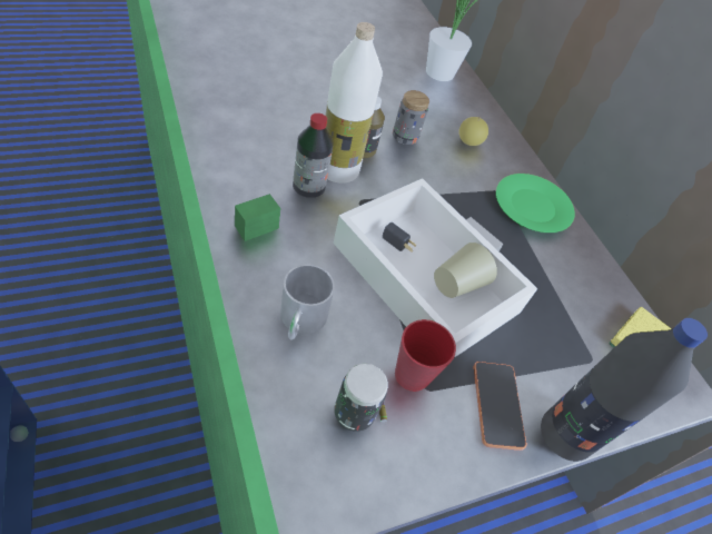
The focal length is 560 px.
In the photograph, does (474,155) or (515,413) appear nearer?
(515,413)

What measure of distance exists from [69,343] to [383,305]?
48.53 inches

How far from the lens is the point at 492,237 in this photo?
1.059 metres

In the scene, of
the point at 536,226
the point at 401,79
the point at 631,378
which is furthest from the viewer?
the point at 401,79

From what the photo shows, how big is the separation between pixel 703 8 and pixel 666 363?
838 mm

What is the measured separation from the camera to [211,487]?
1.558 meters

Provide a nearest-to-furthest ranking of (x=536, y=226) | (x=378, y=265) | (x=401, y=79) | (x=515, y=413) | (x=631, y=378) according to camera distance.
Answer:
(x=631, y=378), (x=515, y=413), (x=378, y=265), (x=536, y=226), (x=401, y=79)

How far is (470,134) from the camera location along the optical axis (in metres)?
1.244

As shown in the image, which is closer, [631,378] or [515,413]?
[631,378]

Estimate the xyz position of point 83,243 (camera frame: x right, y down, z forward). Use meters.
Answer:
(-0.963, -0.085, 1.985)

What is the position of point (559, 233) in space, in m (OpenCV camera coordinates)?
(0.419, -0.070, 1.156)

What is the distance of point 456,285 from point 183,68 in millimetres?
816

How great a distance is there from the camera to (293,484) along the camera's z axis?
75.9 centimetres

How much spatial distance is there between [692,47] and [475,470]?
0.961 meters

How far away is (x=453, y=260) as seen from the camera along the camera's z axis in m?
0.961

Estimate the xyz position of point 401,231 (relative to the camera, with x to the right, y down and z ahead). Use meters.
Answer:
(0.083, -0.064, 1.028)

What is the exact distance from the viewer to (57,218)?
2.031 metres

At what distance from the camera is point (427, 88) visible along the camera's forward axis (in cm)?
140.0

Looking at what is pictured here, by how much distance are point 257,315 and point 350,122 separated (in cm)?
38.8

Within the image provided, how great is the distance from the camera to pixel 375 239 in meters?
1.053

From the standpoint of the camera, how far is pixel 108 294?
6.155ft

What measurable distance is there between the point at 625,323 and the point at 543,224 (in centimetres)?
25.4
